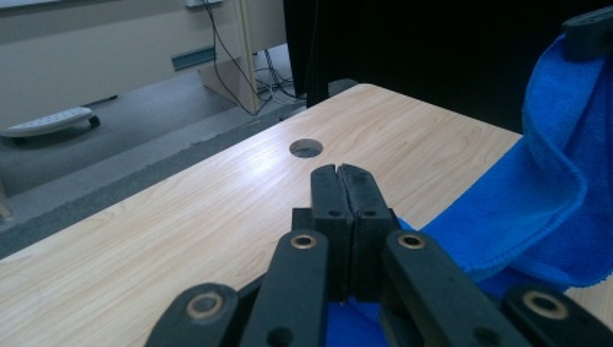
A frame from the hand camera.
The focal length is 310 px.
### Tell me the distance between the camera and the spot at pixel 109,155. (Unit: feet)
The camera is 5 feet from the spot at pixel 109,155.

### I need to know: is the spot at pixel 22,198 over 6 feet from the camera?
nope

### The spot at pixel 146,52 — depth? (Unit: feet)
It's roughly 4 feet from the lens.

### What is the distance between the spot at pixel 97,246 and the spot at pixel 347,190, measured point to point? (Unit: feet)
It comes to 1 foot.

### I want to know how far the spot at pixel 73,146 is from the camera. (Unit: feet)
Maybe 5 feet.

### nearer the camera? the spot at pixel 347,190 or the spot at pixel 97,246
The spot at pixel 347,190 sits closer.

